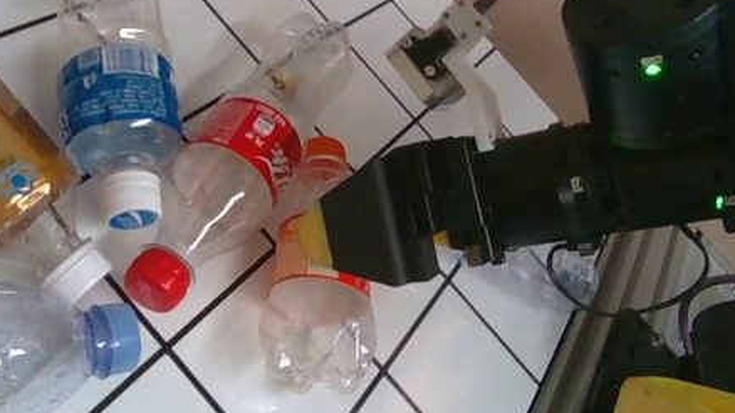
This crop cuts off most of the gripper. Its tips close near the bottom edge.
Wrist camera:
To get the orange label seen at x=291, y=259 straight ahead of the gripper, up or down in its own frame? Down.
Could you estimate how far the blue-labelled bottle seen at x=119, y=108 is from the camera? About 33.3 centimetres.
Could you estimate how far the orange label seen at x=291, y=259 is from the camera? About 35.4 centimetres.
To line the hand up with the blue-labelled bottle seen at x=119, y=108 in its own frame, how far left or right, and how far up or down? 8.4 centimetres left, 5.0 centimetres down.
